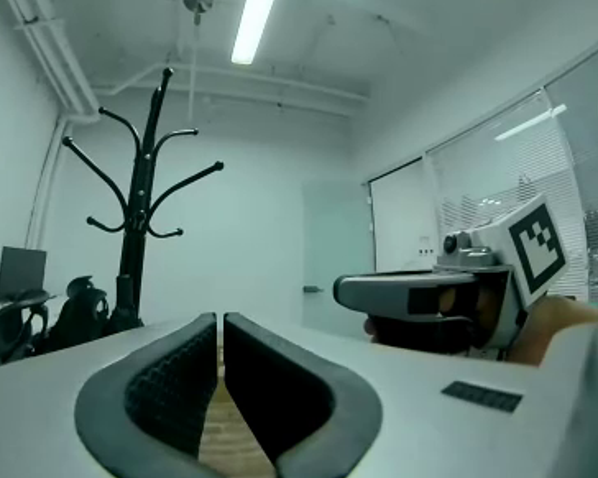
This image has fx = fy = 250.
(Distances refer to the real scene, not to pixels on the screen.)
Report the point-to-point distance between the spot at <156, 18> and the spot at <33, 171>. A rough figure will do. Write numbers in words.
two hundred nineteen centimetres

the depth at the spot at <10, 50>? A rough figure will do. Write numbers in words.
seventy centimetres

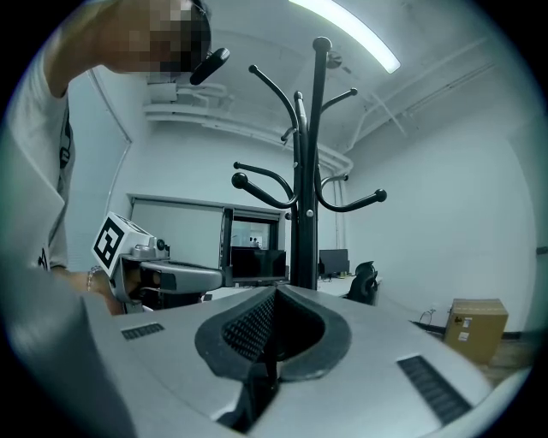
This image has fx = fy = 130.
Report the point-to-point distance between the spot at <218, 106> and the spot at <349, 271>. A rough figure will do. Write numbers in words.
three hundred ninety-three centimetres

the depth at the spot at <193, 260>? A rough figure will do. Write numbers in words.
one hundred fifty-eight centimetres

